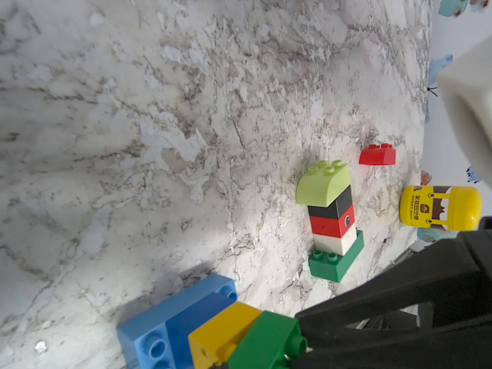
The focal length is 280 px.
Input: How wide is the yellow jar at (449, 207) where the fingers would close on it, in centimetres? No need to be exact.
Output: roughly 6 centimetres
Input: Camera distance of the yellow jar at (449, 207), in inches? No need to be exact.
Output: Looks like 18 inches.
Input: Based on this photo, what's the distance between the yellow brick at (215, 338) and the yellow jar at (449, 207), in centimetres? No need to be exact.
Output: Around 47 centimetres.
